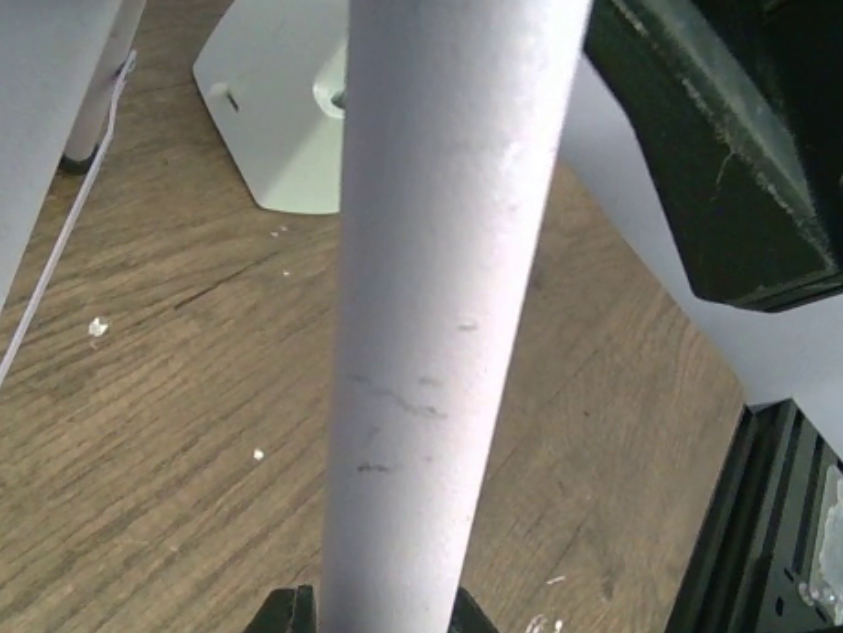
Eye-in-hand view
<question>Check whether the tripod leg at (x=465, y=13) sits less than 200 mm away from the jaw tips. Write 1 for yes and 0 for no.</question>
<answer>1</answer>
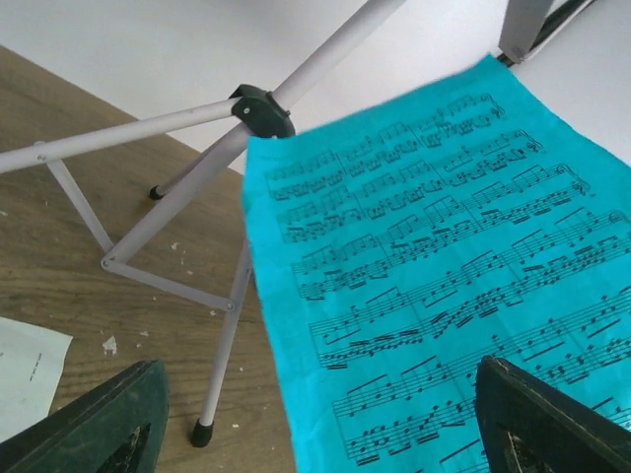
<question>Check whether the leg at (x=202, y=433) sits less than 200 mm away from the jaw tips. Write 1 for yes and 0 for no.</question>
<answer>0</answer>
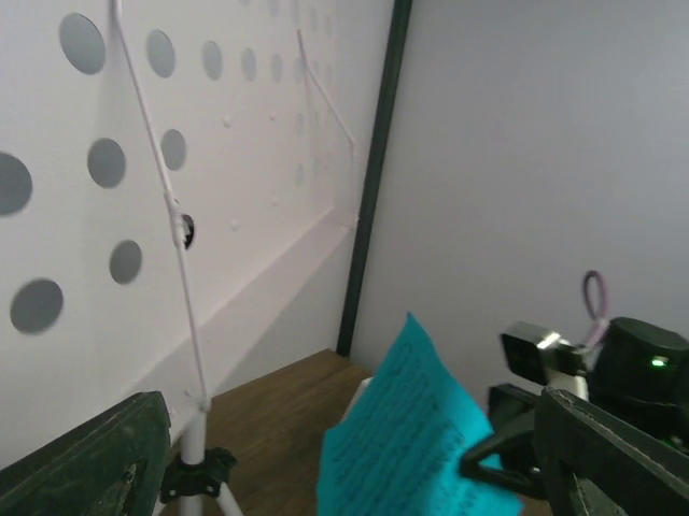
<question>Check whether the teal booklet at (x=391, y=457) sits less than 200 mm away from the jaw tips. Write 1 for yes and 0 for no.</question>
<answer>0</answer>
